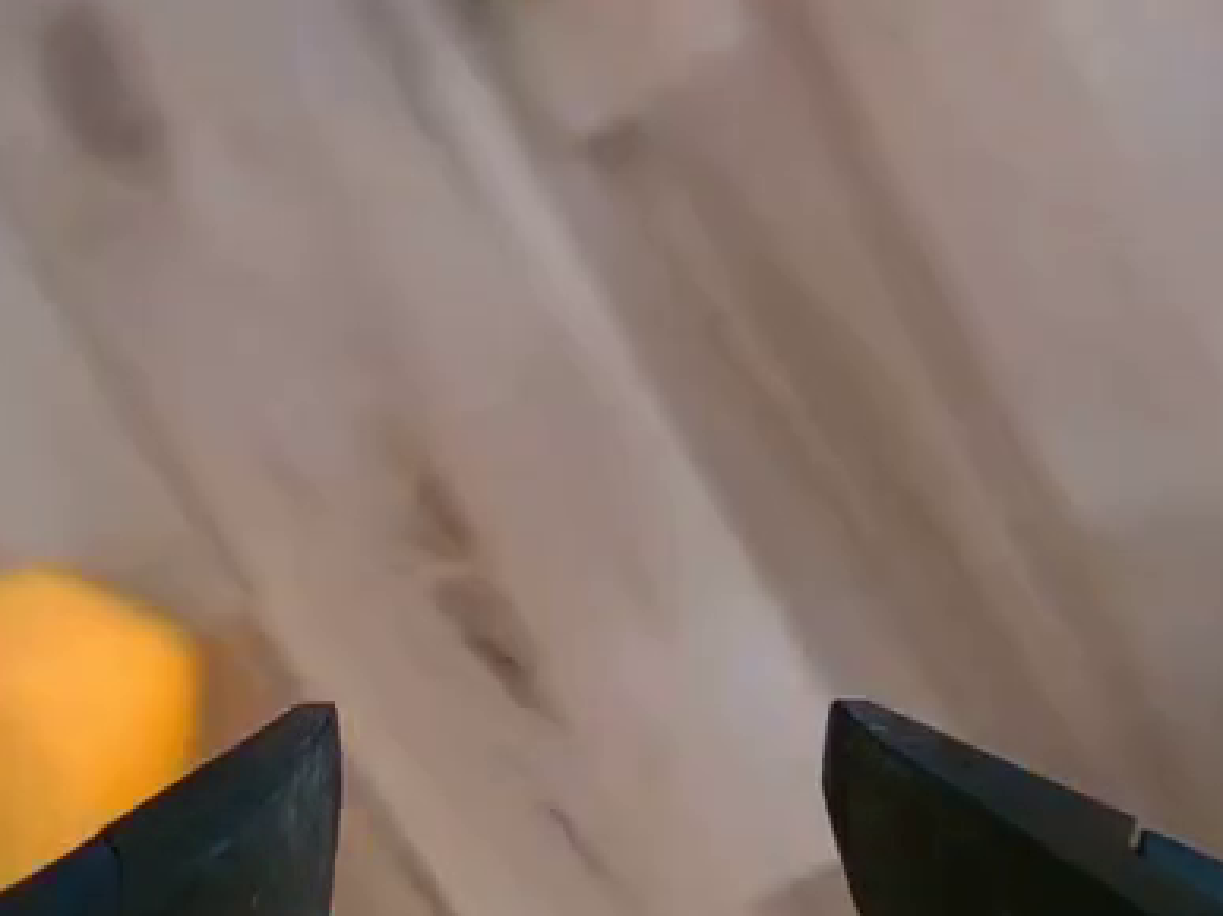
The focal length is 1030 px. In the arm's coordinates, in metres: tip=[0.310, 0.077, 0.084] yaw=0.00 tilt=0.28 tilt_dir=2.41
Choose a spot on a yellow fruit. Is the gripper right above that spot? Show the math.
Yellow fruit: at (39, 705)
Going straight down, the gripper lands at: (659, 588)
Offset right in the image ≈ -0.100 m
Offset up in the image ≈ -0.015 m
Image right, in the arm's axes = (cos(yaw), sin(yaw)) = (cos(0.00), sin(0.00)) = (1.000, 0.000)
Image up, in the arm's axes = (-sin(yaw), cos(yaw)) = (0.000, 1.000)
Move = offset right · image right + offset up · image up = -0.100 · (1.000, 0.000) + (-0.015) · (0.000, 1.000) = (-0.100, -0.015) m
Goal = tip + move = (0.310, 0.077) + (-0.100, -0.015) = (0.210, 0.062) m
Distance to move = √((-0.100)² + (-0.015)²) = 0.101 m
Lined up (within 0.02 m)? 0.101 ≥ 0.02, so no
